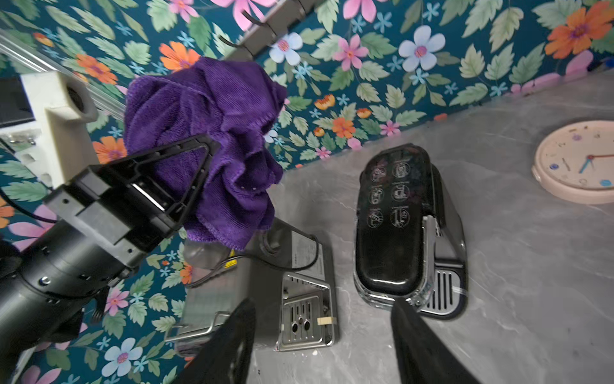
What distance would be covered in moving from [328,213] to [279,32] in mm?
441

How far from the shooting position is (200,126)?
0.172 metres

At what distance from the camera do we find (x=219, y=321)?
308 millimetres

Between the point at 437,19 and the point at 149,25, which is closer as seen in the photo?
the point at 437,19

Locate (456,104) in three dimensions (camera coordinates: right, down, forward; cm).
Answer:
(34.0, -18.9, 52.8)

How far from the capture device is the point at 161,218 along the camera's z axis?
0.160 metres

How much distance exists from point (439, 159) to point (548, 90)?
0.762 feet

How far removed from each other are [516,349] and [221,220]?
0.444m

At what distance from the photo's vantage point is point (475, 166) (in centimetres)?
46.1

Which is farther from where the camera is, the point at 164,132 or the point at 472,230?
the point at 472,230

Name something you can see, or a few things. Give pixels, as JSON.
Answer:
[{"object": "round pale clock", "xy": [577, 159]}]

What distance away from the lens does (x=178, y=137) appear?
17.3 cm

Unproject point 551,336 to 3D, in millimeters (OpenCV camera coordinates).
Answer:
(330, 197, 303)

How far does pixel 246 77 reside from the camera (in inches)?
6.96

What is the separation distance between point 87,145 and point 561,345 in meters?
0.582

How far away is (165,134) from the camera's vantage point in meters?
0.172

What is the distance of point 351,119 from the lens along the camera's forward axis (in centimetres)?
62.9

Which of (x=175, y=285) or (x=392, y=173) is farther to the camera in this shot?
(x=175, y=285)
